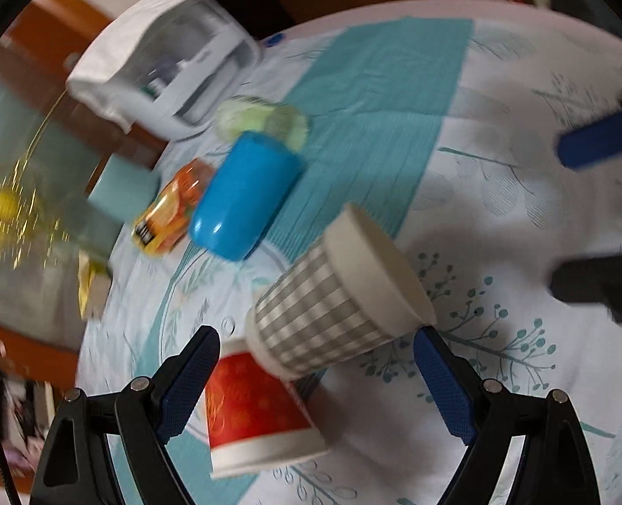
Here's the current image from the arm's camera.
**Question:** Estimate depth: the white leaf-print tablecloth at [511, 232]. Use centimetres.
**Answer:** 12.9 centimetres

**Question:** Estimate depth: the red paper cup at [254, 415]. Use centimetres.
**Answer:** 11.0 centimetres

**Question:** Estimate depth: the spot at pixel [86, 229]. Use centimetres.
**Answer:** 48.1 centimetres

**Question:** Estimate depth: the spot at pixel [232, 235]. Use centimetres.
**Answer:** 20.1 centimetres

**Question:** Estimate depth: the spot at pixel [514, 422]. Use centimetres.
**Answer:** 4.6 centimetres

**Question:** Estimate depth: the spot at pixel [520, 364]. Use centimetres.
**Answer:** 10.1 centimetres

